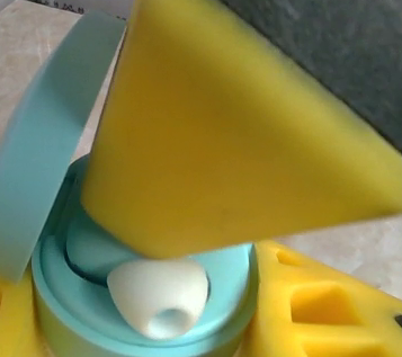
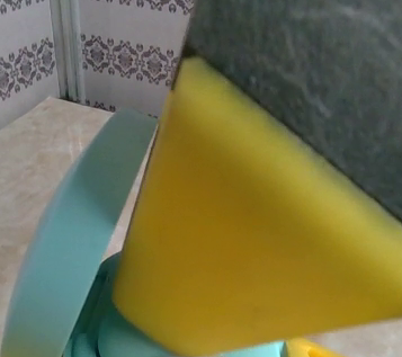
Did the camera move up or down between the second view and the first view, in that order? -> down
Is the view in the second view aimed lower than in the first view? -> no
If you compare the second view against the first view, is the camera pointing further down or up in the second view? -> up
